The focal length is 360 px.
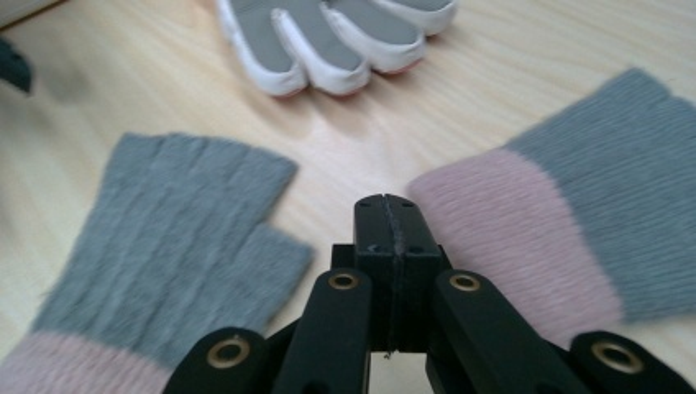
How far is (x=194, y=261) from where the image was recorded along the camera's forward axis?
6.17 inches

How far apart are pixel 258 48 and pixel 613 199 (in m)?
0.179

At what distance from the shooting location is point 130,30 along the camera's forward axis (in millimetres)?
242

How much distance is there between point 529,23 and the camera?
0.220 metres

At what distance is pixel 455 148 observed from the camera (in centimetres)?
18.0

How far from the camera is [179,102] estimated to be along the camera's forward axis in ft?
0.676

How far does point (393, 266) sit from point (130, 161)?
0.169 meters

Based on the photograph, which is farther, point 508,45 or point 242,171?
point 508,45

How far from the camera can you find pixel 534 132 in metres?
0.173

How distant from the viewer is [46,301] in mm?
145

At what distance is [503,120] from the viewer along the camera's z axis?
18.7 cm

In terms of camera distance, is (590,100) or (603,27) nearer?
(590,100)

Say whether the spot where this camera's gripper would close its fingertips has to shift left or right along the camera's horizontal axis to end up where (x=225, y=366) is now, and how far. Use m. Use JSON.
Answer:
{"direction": "left", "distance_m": 0.027}

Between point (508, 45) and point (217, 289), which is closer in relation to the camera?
point (217, 289)

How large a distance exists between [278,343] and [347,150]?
0.131 metres

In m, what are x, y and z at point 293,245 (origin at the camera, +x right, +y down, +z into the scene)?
(-0.024, 0.022, 0.159)

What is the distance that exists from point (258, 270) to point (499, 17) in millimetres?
211

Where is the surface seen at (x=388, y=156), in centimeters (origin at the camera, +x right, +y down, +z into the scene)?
(2.0, -2.0, 18.0)

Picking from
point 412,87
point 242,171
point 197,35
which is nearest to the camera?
point 242,171

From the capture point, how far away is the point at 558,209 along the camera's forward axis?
142 millimetres

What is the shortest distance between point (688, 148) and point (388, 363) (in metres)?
0.162

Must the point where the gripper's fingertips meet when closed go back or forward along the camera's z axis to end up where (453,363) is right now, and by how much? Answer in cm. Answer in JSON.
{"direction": "back", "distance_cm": 4.8}

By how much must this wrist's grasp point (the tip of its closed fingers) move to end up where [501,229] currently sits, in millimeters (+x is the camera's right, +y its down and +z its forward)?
(51, 6, 26)

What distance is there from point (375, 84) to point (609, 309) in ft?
0.497

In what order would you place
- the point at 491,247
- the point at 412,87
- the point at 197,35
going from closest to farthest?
the point at 491,247 < the point at 412,87 < the point at 197,35

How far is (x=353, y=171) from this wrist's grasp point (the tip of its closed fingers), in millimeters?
68

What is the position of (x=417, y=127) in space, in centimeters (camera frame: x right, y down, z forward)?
(3.7, -3.6, 18.8)
